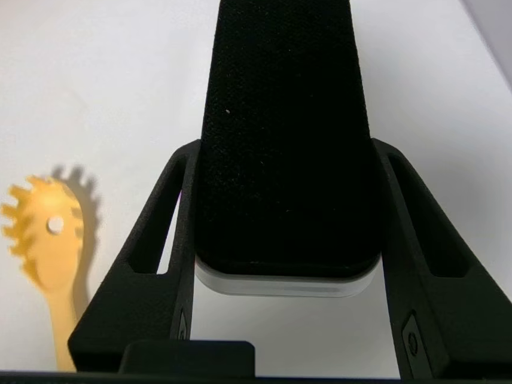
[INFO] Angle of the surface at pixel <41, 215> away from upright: 78 deg
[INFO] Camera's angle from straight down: 13 deg
